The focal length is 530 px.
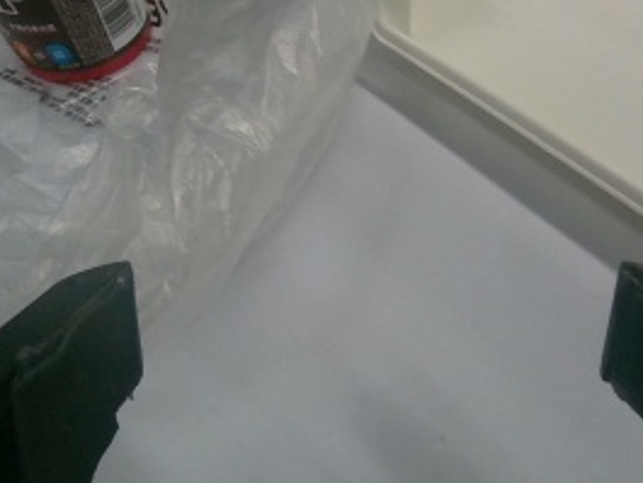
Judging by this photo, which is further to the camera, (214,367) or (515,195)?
(515,195)

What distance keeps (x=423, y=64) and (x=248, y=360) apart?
13.0 centimetres

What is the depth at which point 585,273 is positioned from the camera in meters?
0.18

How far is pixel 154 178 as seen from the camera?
130 millimetres

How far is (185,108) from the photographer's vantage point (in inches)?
5.42

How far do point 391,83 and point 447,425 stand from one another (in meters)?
0.15

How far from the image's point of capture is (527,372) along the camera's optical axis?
163 millimetres

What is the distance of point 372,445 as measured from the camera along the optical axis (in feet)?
0.50

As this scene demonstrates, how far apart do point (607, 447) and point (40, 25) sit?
255 mm

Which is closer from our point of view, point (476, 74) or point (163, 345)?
point (163, 345)

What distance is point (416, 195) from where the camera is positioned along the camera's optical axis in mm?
199

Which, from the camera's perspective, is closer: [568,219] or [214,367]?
[214,367]

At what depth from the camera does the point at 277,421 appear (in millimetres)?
158

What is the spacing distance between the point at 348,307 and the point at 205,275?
6.3cm

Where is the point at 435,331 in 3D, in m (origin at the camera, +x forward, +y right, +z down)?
(0.171, 0.037, 0.029)

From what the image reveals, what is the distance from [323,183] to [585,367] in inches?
4.35

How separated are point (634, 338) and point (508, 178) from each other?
130 mm

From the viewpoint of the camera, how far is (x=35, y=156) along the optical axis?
21.1cm

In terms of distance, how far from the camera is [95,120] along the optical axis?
0.22 meters

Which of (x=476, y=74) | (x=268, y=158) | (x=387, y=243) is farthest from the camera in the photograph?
(x=476, y=74)

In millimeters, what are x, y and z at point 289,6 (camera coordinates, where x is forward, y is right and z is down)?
(158, -9, -70)

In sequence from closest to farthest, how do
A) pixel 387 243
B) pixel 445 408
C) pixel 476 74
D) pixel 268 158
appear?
pixel 268 158, pixel 445 408, pixel 387 243, pixel 476 74

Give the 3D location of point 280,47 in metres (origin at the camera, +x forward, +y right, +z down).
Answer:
(0.149, -0.012, -0.054)
